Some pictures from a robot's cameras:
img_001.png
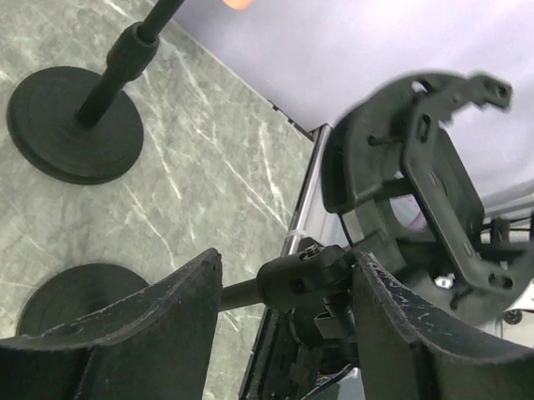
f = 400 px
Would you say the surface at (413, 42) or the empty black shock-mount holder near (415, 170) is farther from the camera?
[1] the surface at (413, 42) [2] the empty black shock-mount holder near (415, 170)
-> 1
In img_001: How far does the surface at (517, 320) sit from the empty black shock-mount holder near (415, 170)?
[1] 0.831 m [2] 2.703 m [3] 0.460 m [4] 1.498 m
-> 1
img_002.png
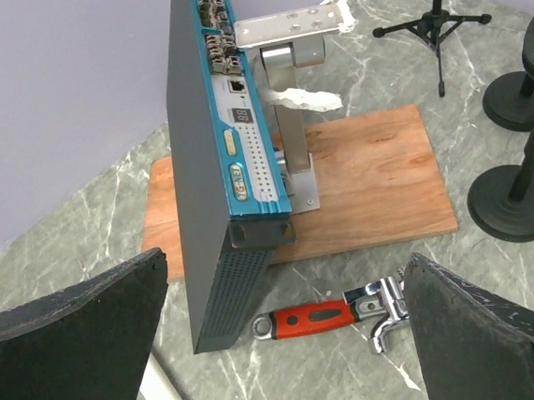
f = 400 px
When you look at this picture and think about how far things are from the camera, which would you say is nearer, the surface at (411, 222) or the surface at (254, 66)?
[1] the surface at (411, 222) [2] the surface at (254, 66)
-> 2
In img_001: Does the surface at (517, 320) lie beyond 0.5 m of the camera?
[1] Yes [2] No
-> 1
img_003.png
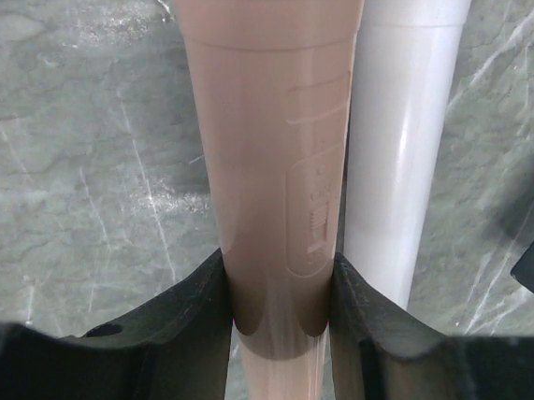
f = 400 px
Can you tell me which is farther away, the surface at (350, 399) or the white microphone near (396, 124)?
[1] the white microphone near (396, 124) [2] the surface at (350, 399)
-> 1
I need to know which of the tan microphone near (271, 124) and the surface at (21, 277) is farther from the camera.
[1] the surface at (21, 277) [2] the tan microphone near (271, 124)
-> 1
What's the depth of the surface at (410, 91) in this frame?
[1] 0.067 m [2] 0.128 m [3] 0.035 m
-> 2
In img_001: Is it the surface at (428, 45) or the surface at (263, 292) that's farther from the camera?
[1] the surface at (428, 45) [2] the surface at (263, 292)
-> 1
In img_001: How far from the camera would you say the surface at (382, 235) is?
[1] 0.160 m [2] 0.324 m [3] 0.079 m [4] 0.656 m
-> 1
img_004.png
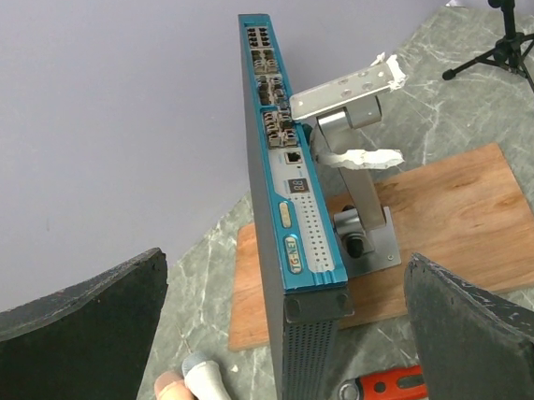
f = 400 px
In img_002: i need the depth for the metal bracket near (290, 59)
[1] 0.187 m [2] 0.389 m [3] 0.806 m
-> 2
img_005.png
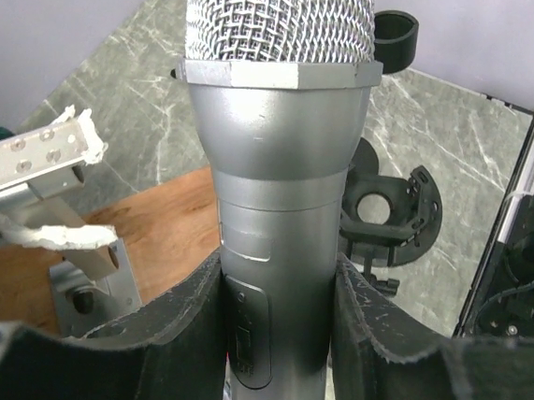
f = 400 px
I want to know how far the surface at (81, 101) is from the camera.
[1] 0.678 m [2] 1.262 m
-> 1
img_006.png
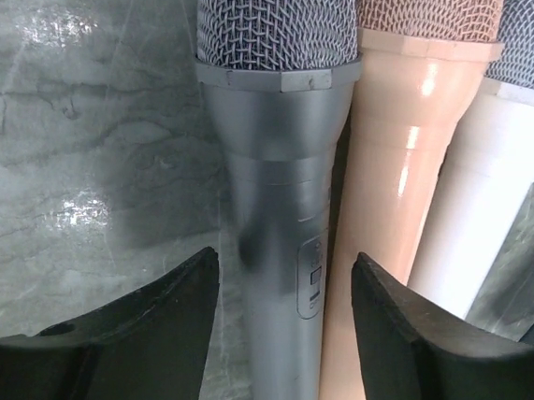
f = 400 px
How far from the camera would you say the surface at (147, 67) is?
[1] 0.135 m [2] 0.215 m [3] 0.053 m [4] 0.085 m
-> 1
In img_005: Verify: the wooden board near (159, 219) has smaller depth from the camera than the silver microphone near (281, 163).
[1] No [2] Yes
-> 1
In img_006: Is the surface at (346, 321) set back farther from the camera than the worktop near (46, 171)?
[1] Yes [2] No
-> 1
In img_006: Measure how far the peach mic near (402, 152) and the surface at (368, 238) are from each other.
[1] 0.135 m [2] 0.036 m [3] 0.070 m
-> 2
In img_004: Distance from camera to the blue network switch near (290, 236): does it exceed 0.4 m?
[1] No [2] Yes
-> 1
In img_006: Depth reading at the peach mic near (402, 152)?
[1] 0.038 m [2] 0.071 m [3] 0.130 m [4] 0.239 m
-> 3
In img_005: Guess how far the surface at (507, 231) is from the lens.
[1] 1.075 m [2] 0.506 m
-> 2
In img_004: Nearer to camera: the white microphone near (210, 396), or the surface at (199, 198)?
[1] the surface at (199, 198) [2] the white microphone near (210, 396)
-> 2
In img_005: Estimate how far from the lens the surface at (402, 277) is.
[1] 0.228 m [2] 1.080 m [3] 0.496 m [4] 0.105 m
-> 3
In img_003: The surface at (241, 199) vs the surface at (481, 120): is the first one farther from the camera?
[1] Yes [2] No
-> 2
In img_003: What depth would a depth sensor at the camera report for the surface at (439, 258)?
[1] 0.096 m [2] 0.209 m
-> 2
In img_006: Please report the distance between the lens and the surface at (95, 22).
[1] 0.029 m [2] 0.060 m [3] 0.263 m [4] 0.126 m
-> 4
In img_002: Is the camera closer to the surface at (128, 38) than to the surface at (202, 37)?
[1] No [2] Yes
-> 1
